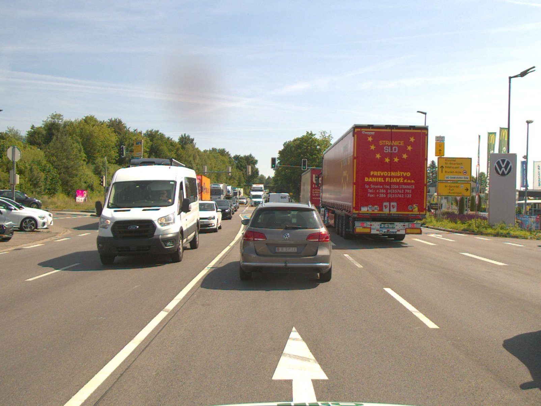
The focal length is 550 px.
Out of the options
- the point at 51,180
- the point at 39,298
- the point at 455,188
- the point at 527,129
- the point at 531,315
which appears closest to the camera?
the point at 531,315

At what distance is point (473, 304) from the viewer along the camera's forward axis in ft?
26.5

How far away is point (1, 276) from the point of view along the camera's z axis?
1171 centimetres

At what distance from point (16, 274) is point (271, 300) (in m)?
6.70

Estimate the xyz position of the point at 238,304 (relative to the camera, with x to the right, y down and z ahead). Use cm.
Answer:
(-47, 143, 810)

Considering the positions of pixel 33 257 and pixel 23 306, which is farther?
pixel 33 257

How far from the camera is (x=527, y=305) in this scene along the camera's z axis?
26.2ft

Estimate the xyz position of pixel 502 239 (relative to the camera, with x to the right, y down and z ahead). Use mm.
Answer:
(9808, 1452, 22708)

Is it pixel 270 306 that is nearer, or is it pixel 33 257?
pixel 270 306

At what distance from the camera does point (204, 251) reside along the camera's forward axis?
16.3 metres

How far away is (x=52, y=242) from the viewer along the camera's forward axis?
22.3m

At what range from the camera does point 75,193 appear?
7225 centimetres

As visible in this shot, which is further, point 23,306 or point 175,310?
point 23,306

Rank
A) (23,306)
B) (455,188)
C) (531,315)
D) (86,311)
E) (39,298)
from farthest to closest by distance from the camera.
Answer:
(455,188) > (39,298) > (23,306) > (86,311) > (531,315)

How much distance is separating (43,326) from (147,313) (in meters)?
1.27

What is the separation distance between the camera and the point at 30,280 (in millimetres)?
11175

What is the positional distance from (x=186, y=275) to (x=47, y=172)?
56.6 metres

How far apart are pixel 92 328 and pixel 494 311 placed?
533 centimetres

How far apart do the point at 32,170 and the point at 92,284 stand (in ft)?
178

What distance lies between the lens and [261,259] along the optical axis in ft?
30.6

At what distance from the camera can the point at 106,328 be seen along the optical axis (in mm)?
6720

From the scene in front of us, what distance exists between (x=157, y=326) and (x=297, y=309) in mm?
1966

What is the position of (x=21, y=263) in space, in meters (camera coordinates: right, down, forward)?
(-6.51, 1.51, 14.57)
